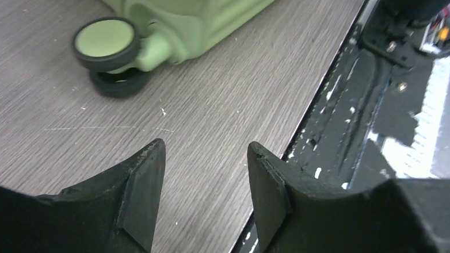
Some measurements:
- Placing a thin print of this photo face down on a lightbox and looking down through the paper, which side would the corner wheel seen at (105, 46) appear on: left or right?
- right
- As a diptych made by cutting this image in two, which panel omits the corner wheel, right or left?
- right
